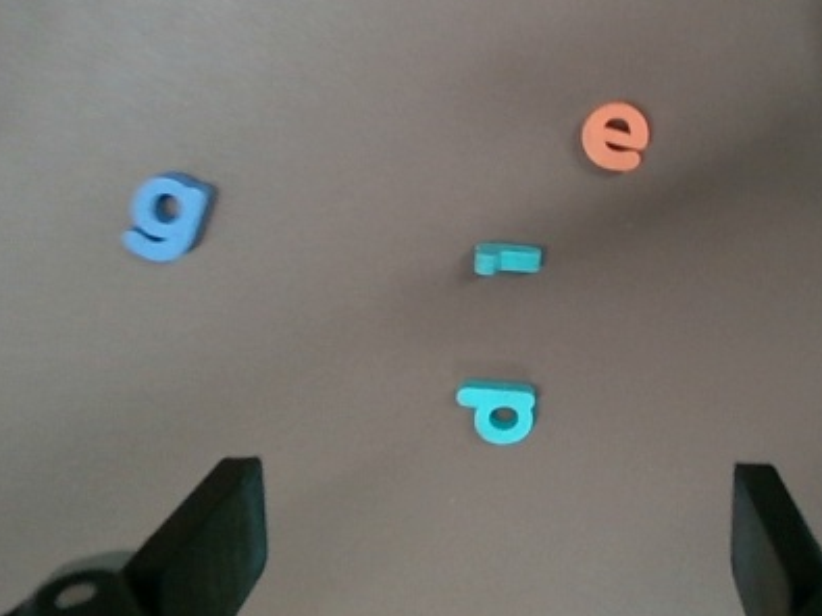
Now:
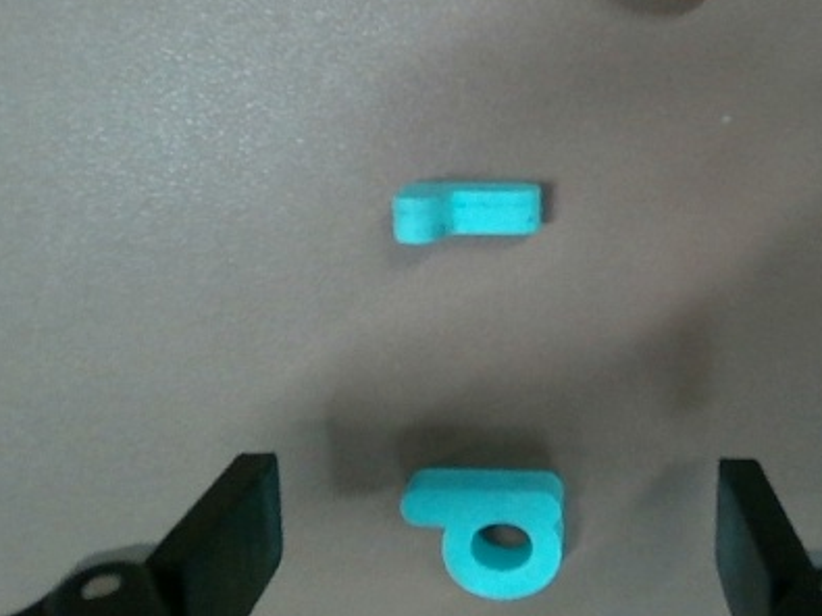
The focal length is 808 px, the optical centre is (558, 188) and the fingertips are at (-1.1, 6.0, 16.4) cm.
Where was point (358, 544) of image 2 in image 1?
[430, 414]
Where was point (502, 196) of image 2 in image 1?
[523, 253]
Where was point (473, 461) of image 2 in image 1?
[493, 376]
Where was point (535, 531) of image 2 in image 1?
[521, 411]
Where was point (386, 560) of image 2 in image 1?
[443, 423]
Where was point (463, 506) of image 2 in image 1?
[486, 398]
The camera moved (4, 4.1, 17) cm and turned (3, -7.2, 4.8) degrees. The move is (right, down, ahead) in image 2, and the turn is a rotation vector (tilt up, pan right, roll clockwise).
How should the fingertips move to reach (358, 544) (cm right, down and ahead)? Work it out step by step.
In image 1: (430, 414)
Lens distortion: small
With the camera's turn undone = (430, 414) rotated by (-3, 7.2, -4.8) degrees = (552, 463)
Shift in x = 552 − 358 = 194 px
Pixels from centre = 552 − 558 = -6 px
Depth = (focal length × move right − pixels from centre × move ahead) ÷ shift = (808 × 4 − (-6) × 17) ÷ 194 = (3232 − (-102)) ÷ 194 = 3334 ÷ 194 = 17.2 cm
Right of the camera = (x − centre x) × depth ÷ focal length = (358 − 558) × 17.2 ÷ 808 = -4.3 cm
Down from the camera = (y − centre y) × depth ÷ focal length = (544 − 188) × 17.2 ÷ 808 = 7.6 cm
From the fingertips = (right, down, depth) − fingertips = (-4.3, 7.6, 17.2) − (-1.1, 6.0, 16.4) = (-3.2, 1.6, 0.8) cm
Between the fingers? maybe
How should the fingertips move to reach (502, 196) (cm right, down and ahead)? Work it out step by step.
In image 1: (523, 253)
Lens distortion: small
With the camera's turn undone = (523, 253) rotated by (-3, 7.2, -4.8) degrees = (632, 295)
Shift in x = 632 − 502 = 130 px
Pixels from centre = 632 − 558 = 74 px
Depth = (focal length × move right − pixels from centre × move ahead) ÷ shift = (808 × 4 − 74 × 17) ÷ 130 = (3232 − 1258) ÷ 130 = 1974 ÷ 130 = 15.2 cm
Right of the camera = (x − centre x) × depth ÷ focal length = (502 − 558) × 15.2 ÷ 808 = -1.1 cm
Down from the camera = (y − centre y) × depth ÷ focal length = (196 − 188) × 15.2 ÷ 808 = 0.2 cm
From the fingertips = (right, down, depth) − fingertips = (-1.1, 0.2, 15.2) − (-1.1, 6.0, 16.4) = (0.0, -5.8, -1.2) cm
Between the fingers? no
